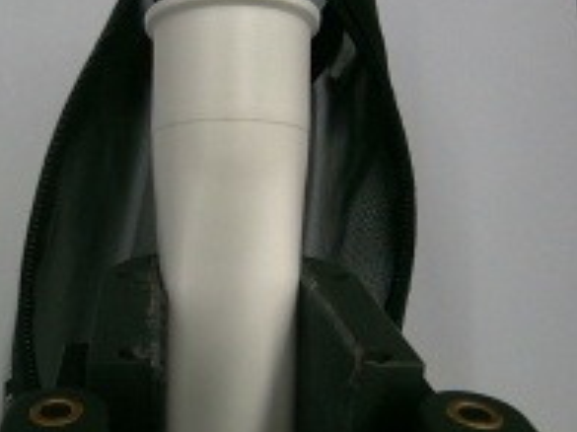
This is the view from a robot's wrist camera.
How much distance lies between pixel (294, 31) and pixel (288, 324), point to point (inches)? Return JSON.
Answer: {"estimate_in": 1.7}
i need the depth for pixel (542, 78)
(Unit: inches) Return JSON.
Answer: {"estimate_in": 10.2}
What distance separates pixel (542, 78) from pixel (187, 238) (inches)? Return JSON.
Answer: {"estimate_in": 8.0}
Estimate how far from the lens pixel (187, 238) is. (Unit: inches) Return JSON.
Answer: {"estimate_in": 3.8}
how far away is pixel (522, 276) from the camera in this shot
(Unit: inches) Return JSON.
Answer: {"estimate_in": 9.0}
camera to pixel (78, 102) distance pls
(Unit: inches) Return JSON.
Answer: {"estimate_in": 6.1}
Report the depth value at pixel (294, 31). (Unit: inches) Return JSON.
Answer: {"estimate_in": 4.0}
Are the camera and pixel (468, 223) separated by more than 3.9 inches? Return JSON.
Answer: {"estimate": true}
